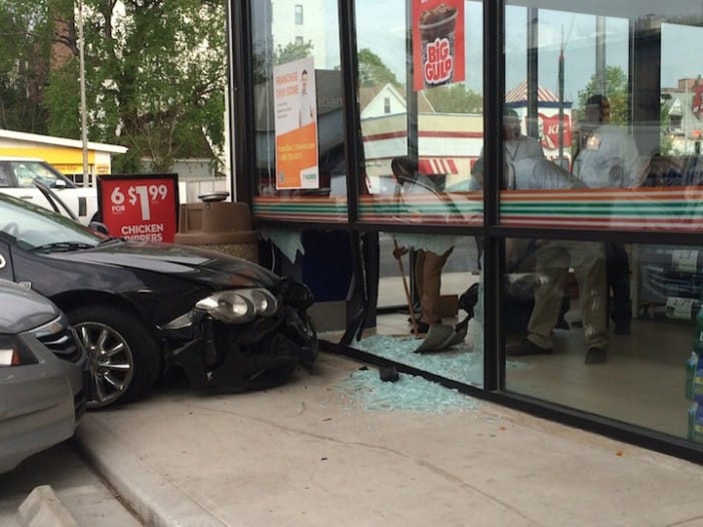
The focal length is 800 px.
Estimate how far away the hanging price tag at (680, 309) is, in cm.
570.7
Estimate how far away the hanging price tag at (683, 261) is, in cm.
522.3
